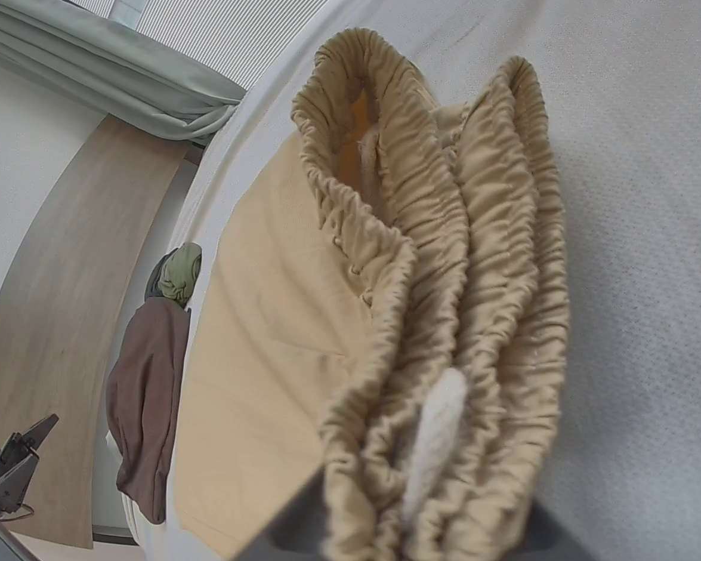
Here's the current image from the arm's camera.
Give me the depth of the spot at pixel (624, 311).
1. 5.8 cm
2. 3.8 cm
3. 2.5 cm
1
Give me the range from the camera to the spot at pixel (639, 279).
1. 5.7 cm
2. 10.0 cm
1
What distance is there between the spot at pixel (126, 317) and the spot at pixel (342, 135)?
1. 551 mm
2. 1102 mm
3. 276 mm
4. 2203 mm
2
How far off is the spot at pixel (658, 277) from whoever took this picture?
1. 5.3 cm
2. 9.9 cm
1
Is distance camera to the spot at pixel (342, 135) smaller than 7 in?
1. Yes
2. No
1
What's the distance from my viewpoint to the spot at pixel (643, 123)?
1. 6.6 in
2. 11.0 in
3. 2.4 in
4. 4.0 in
3
